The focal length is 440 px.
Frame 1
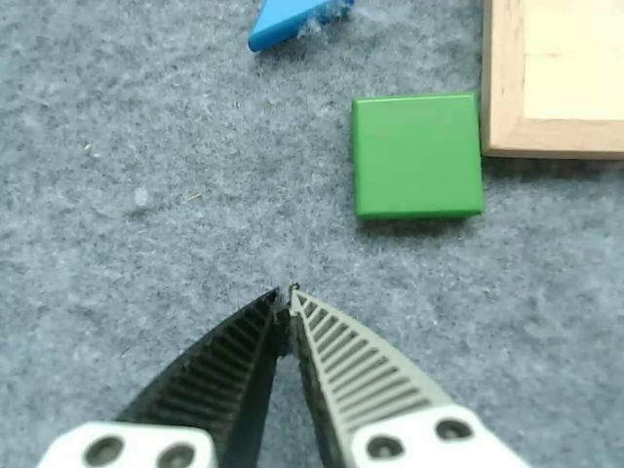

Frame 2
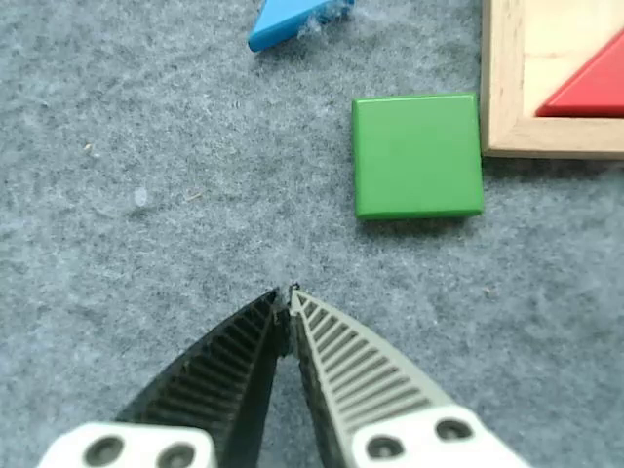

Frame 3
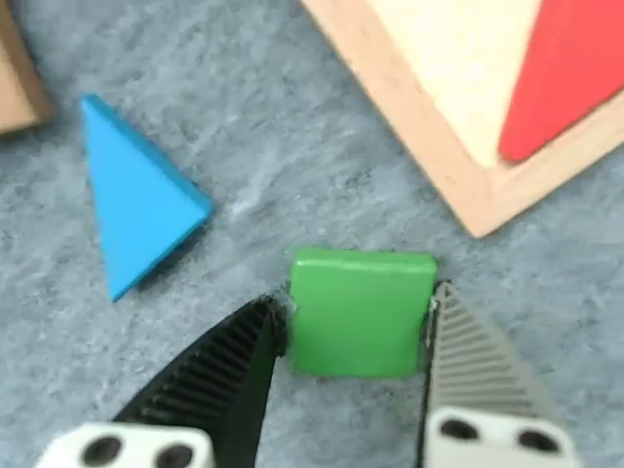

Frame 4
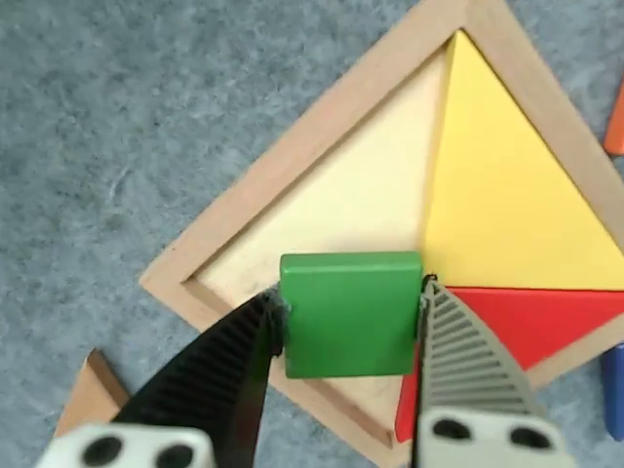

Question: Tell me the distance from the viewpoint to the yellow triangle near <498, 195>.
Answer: 11.9 cm

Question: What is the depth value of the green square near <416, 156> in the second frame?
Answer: 12.4 cm

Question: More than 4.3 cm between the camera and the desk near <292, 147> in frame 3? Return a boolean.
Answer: True

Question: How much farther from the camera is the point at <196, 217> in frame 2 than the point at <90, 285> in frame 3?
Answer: 2.2 cm

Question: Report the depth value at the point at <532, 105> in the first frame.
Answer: 12.9 cm

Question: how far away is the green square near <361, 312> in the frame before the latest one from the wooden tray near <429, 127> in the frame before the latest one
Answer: 4.9 cm

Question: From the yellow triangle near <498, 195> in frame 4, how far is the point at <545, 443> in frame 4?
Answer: 6.7 cm

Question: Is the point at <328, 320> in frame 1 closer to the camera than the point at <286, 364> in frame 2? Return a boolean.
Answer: True

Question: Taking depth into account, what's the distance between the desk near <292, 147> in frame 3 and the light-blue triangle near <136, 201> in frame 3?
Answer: 3.7 cm

